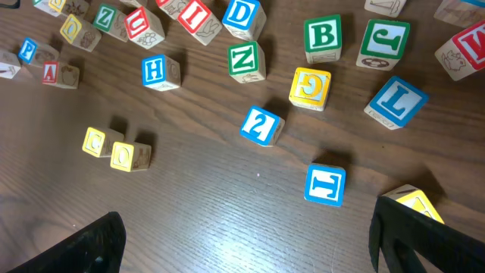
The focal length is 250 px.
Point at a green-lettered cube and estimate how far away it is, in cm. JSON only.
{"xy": [245, 53], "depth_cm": 23.0}
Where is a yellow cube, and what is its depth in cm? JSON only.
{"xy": [311, 86], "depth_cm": 20.9}
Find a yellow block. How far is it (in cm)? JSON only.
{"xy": [406, 194], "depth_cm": 18.4}
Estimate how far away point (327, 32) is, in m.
0.207
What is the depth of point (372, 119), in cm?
22.0
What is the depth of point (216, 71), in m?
0.273
